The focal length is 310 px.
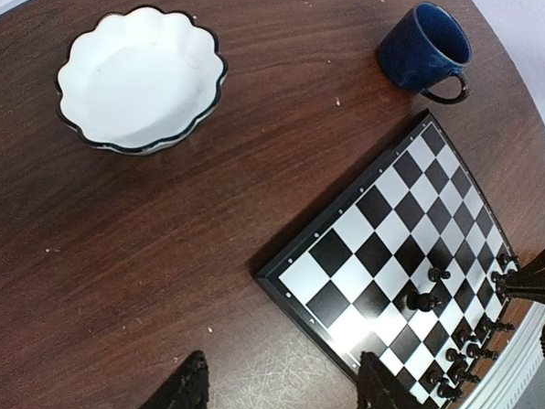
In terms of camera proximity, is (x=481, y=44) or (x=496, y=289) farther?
(x=481, y=44)

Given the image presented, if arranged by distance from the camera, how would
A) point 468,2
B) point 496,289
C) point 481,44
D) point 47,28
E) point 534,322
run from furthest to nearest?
point 468,2, point 481,44, point 534,322, point 496,289, point 47,28

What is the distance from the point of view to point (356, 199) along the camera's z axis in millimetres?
275

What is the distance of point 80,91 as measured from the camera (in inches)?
8.78

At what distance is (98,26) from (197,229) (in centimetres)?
19.9

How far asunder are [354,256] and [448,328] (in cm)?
15.2

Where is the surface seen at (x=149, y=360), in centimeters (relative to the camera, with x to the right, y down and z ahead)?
(-10.2, 12.7, 21.8)

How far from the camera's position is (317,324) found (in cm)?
24.5

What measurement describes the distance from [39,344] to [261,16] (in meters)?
0.393

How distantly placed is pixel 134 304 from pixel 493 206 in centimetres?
45.1

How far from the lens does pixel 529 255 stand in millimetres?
376

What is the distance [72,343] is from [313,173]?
0.263 meters

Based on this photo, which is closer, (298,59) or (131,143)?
(131,143)

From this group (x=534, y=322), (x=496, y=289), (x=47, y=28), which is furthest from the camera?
(x=534, y=322)

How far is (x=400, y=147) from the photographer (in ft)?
0.987

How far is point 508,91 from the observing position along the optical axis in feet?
1.431

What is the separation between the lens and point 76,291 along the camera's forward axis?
0.211 metres

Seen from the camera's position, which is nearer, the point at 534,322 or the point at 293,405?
the point at 293,405

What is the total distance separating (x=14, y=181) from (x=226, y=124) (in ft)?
0.668

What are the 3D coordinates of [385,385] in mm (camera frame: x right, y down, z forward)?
(30, 48, 68)

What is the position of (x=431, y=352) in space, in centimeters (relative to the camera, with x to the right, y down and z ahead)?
(16.8, 15.8, 27.2)

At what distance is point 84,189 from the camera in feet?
0.741

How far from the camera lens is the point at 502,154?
0.388 meters
